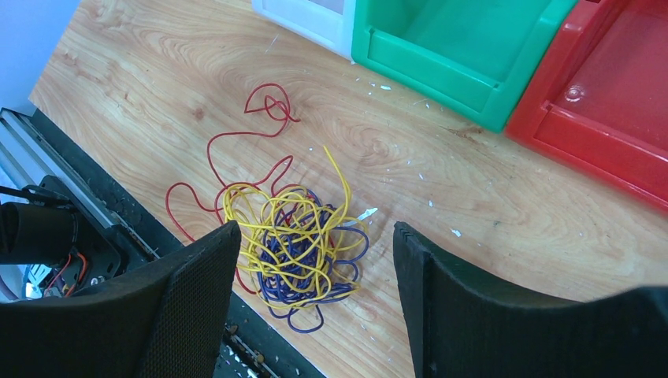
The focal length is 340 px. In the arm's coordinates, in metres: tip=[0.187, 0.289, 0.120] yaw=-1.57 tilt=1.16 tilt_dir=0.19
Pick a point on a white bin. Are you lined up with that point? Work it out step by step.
White bin: at (318, 19)
Spot straight below the gripper: (383, 249)
Offset right in the image ≈ -0.032 m
Offset up in the image ≈ 0.173 m
Image right, in the arm's axes = (cos(yaw), sin(yaw)) = (cos(-1.57), sin(-1.57)) = (0.001, -1.000)
Image up, in the arm's axes = (-sin(yaw), cos(yaw)) = (1.000, 0.001)
Move = offset right * image right + offset up * image up = -0.032 * (0.001, -1.000) + 0.173 * (1.000, 0.001) = (0.173, 0.032) m
New position = tip + move = (0.187, 0.289) + (0.173, 0.032) = (0.360, 0.321) m
Distance to move = sqrt(0.173^2 + 0.032^2) = 0.176 m
Lined up (within 0.02 m)? 0.176 >= 0.02, so no
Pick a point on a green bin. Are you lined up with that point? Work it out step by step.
Green bin: at (460, 49)
Spot straight below the gripper: (383, 249)
Offset right in the image ≈ 0.066 m
Offset up in the image ≈ 0.144 m
Image right, in the arm's axes = (cos(yaw), sin(yaw)) = (cos(-1.57), sin(-1.57)) = (0.001, -1.000)
Image up, in the arm's axes = (-sin(yaw), cos(yaw)) = (1.000, 0.001)
Move = offset right * image right + offset up * image up = 0.066 * (0.001, -1.000) + 0.144 * (1.000, 0.001) = (0.144, -0.066) m
New position = tip + move = (0.187, 0.289) + (0.144, -0.066) = (0.331, 0.223) m
Distance to move = sqrt(0.144^2 + (-0.066)^2) = 0.158 m
Lined up (within 0.02 m)? 0.158 >= 0.02, so no
